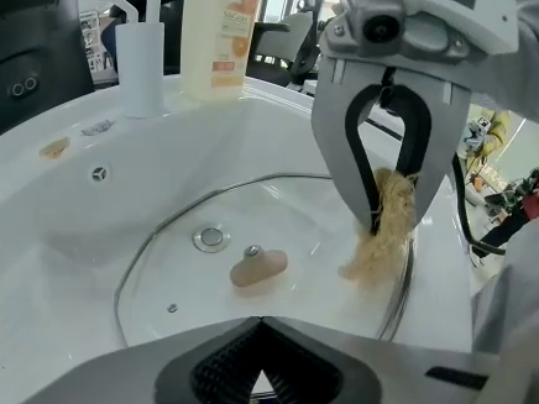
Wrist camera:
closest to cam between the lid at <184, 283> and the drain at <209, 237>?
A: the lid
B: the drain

A

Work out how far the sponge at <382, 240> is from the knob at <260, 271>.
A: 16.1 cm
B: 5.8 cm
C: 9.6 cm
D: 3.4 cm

A

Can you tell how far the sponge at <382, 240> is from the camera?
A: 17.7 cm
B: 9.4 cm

B

